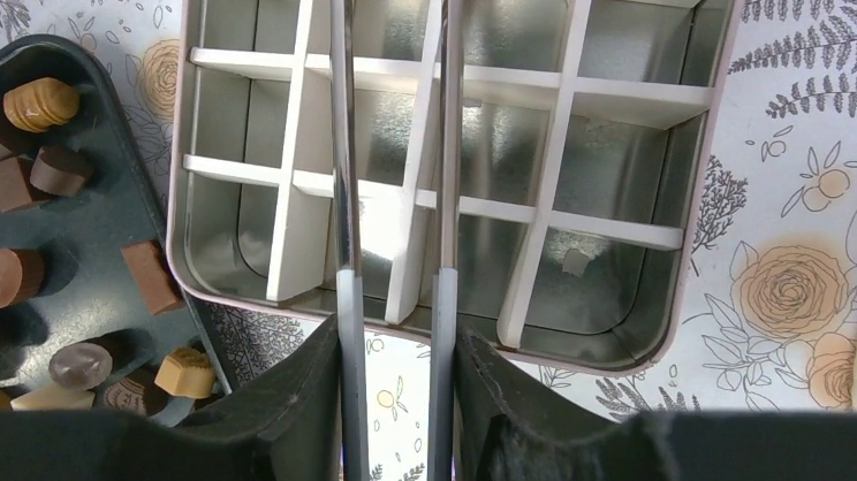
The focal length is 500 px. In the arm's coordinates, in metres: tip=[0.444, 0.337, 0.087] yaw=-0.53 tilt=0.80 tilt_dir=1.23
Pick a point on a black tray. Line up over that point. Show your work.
Black tray: at (89, 304)
Spot straight below the gripper: (418, 305)
Error right in the picture ≈ -0.189 m
Error up in the picture ≈ -0.012 m
Picture right, in the arm's axes = (cos(yaw), sin(yaw)) = (cos(-0.53), sin(-0.53)) = (0.863, -0.506)
Picture up, in the arm's axes = (-sin(yaw), cos(yaw)) = (0.506, 0.863)
Move = error right * picture right + error up * picture up = -0.189 * (0.863, -0.506) + (-0.012) * (0.506, 0.863) = (-0.169, 0.085) m
New position = tip + move = (0.444, 0.337) + (-0.169, 0.085) = (0.275, 0.422) m
Length of the move = sqrt((-0.169)^2 + 0.085^2) = 0.189 m
Lined up to begin with (within 0.02 m)? 0.189 >= 0.02, so no
